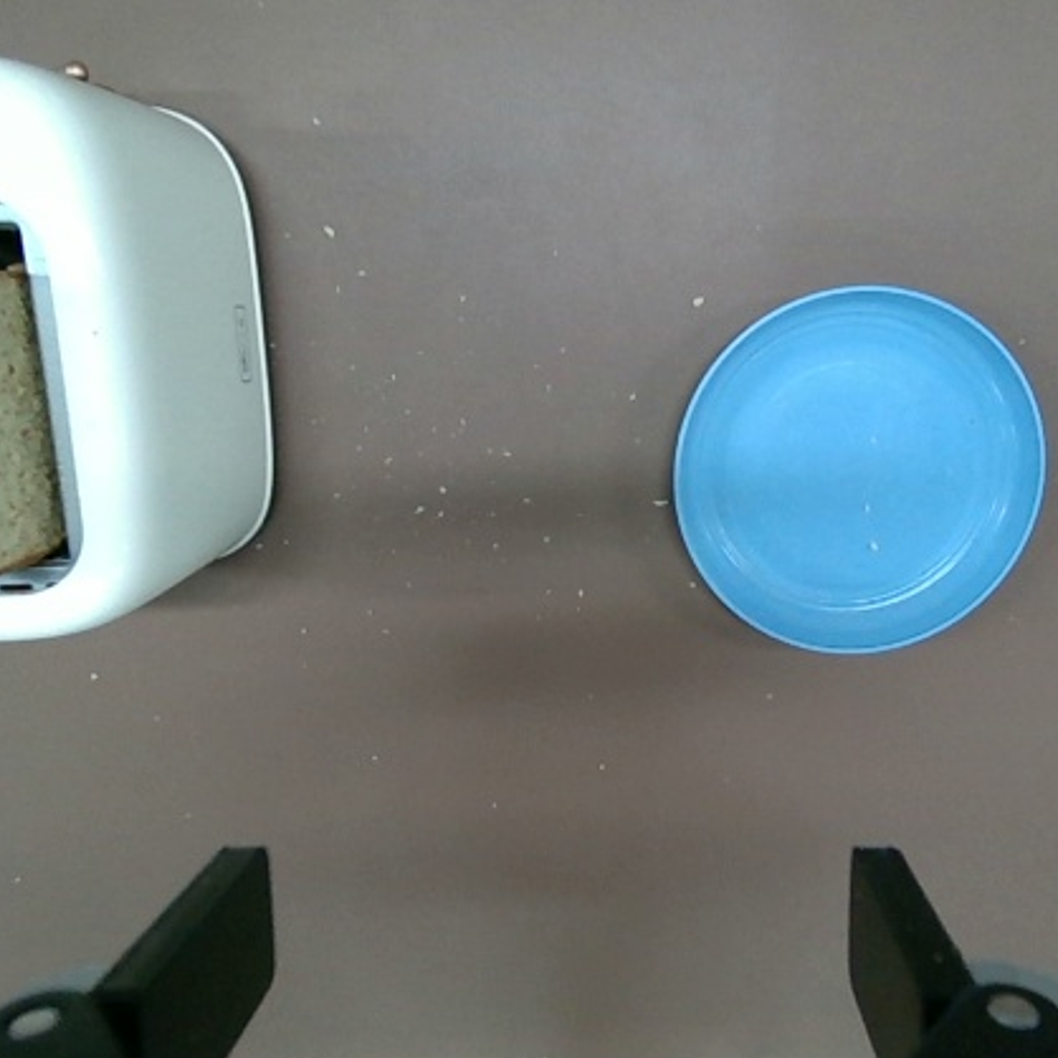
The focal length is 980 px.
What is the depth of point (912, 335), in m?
0.516
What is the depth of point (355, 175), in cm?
50.4
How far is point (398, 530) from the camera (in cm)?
54.4
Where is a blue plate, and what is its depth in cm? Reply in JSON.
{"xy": [861, 441], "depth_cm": 53.4}
